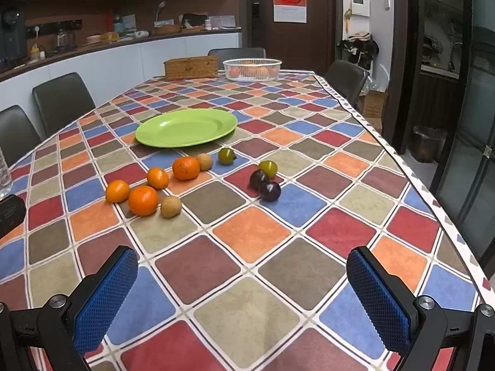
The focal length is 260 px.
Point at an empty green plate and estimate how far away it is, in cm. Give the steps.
Location: (186, 127)
Endpoints: (134, 137), (236, 118)
Size in pixels = √((236 − 134)² + (137 − 118)²) = 104 px
Real size ≈ 22.1 cm
Depth = focal length × real size / size in pixels = 260 × 22.1 / 104 = 55.2 cm
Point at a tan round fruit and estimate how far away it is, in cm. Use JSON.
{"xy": [170, 206], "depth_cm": 29.7}
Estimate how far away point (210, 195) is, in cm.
34.5
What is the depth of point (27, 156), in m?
0.492
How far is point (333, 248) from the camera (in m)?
0.254
